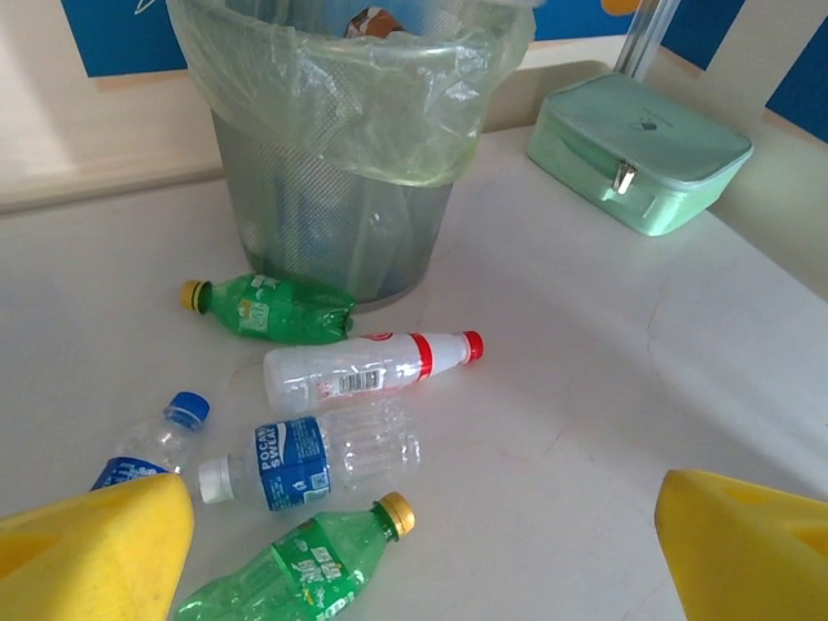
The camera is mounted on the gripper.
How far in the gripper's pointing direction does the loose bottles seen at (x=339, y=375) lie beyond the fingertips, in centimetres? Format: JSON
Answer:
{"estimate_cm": 28.6}
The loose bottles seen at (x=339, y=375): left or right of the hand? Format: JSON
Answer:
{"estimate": "left"}
